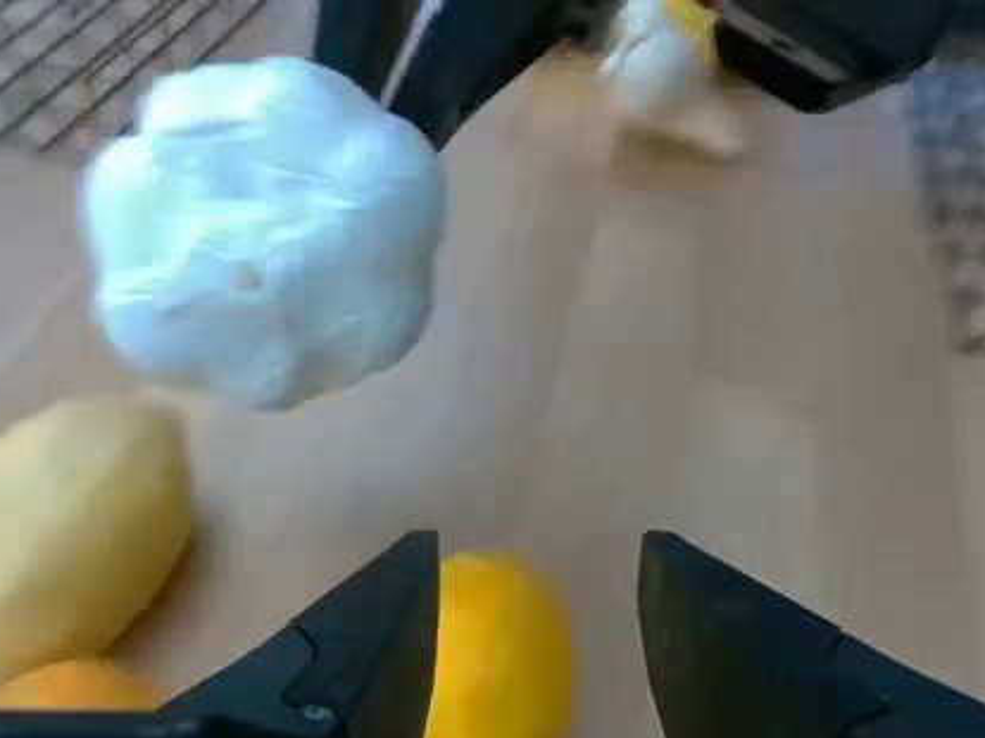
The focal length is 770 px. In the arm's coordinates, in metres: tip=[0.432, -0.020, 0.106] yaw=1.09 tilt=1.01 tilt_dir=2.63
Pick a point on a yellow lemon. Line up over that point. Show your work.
Yellow lemon: pixel (481, 682)
Spot straight below the gripper: (497, 730)
Gap right in the picture ≈ -0.004 m
Gap up in the picture ≈ 0.009 m
Picture right, in the arm's axes = (cos(yaw), sin(yaw)) = (cos(1.09), sin(1.09)) = (0.462, 0.887)
Picture up, in the arm's axes = (-sin(yaw), cos(yaw)) = (-0.887, 0.462)
Move = gap right × picture right + gap up × picture up = -0.004 × (0.462, 0.887) + 0.009 × (-0.887, 0.462) = (-0.010, 0.001) m
Goal = tip + move = (0.432, -0.020) + (-0.010, 0.001) = (0.422, -0.019) m
Length of the move = √((-0.010)² + 0.001²) = 0.010 m
Lined up already (within 0.02 m)? 0.010 < 0.02, so yes
